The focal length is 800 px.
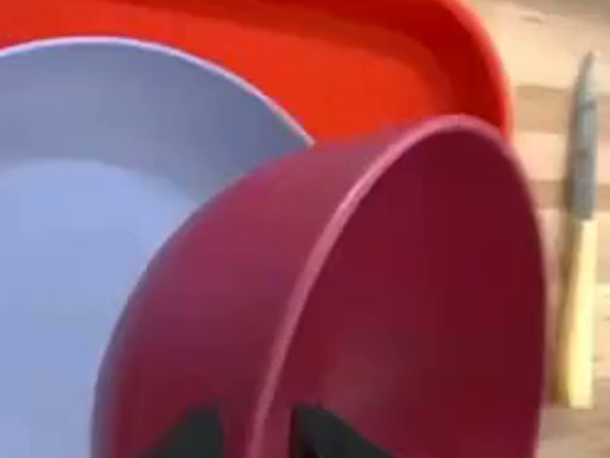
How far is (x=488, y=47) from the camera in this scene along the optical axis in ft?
1.457

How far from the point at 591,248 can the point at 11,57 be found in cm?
35.6

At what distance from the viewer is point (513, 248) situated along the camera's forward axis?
19.6cm

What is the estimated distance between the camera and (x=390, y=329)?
0.208 m

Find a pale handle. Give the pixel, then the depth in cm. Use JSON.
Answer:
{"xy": [579, 265], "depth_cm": 49.2}

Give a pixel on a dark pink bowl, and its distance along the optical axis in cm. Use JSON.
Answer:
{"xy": [395, 351], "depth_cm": 21.0}

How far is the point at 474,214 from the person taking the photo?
7.54 inches

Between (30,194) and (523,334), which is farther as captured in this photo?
(30,194)

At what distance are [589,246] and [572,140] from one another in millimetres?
65

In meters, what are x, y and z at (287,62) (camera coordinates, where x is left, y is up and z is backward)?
(0.010, 0.080, -0.400)

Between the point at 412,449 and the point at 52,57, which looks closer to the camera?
the point at 412,449

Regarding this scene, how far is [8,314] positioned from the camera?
0.305m

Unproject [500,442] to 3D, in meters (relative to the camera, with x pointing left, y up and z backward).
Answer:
(-0.049, -0.055, -0.207)

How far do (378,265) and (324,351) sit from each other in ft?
0.085

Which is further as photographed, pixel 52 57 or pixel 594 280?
pixel 594 280

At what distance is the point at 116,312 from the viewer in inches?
13.04

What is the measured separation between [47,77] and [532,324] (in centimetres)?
20.2

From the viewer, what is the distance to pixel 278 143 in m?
0.354

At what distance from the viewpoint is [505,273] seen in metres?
0.199
